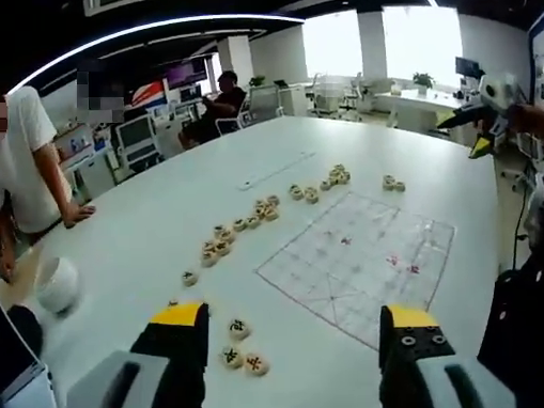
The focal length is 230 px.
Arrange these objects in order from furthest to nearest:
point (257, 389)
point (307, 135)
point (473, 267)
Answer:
1. point (307, 135)
2. point (473, 267)
3. point (257, 389)

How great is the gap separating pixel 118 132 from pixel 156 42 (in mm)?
3294

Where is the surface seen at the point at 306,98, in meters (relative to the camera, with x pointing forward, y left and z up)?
(4.188, -0.667, 2.141)

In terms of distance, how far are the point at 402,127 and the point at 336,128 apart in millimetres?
1960

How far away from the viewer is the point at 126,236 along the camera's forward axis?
19.03 inches

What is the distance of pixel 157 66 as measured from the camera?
4685 mm

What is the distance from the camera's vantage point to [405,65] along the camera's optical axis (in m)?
3.242

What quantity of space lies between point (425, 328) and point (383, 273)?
0.241 meters

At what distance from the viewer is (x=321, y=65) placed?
4.598 metres

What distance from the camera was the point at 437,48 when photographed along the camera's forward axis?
2545 mm

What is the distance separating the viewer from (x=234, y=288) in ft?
1.037

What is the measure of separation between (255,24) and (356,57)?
9.196 feet

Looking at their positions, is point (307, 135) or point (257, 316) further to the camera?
point (307, 135)

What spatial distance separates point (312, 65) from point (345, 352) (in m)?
5.869

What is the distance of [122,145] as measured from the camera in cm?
210.6

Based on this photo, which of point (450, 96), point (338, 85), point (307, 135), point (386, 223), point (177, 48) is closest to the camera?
point (386, 223)

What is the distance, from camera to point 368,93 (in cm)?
400.7

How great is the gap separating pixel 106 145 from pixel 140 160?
0.940 meters

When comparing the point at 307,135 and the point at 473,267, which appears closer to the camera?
the point at 473,267

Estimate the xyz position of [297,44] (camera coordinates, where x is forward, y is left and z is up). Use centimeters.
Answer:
(467.9, -57.7, 408.8)

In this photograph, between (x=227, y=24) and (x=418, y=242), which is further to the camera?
(x=227, y=24)

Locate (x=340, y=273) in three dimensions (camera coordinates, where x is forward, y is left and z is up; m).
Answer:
(0.305, -0.098, -0.102)

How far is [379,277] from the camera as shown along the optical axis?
28.3 cm
